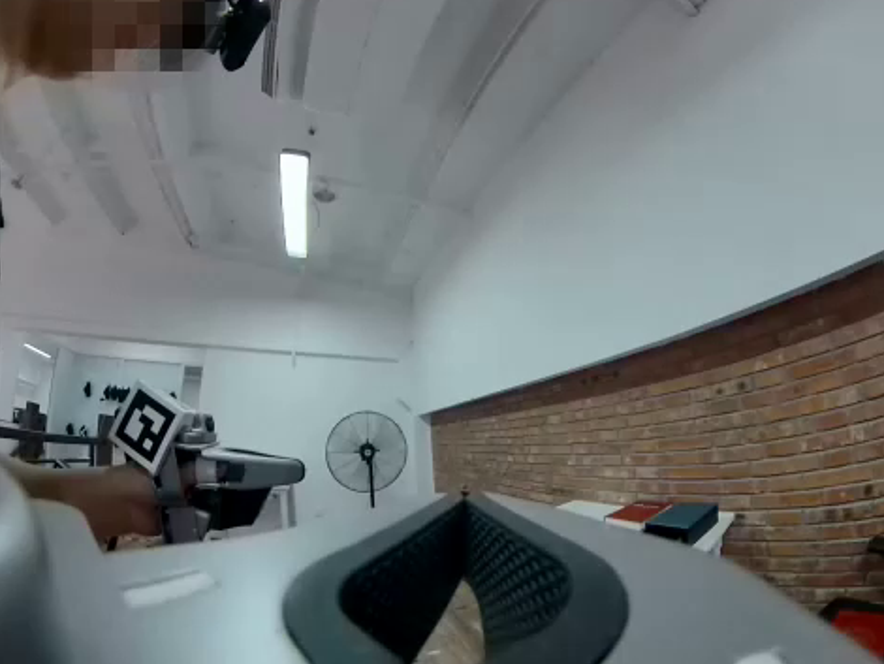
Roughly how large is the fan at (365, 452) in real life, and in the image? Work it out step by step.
True span: about 89.1 cm
Edges: (340, 483), (391, 420)
Span in pixels = sqrt((391 - 340)^2 + (483 - 420)^2) = 81 px
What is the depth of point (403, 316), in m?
3.767
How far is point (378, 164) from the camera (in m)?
2.066
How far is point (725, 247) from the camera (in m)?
0.735
